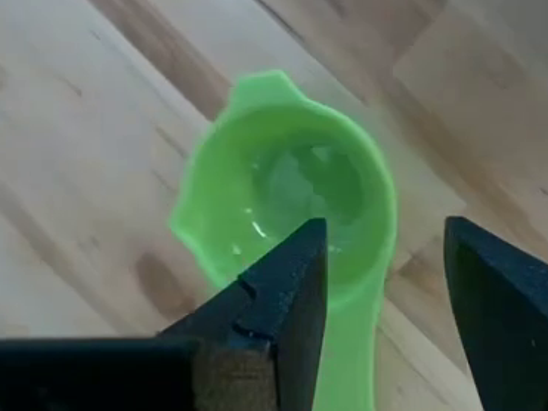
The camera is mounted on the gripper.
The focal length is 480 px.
the green measuring cup at [285, 167] side-to-side offset from the gripper axis:
Left: 31 millimeters.
jaw tips to the green measuring cup at [285, 167] forward along the tool axis:
56 millimeters.
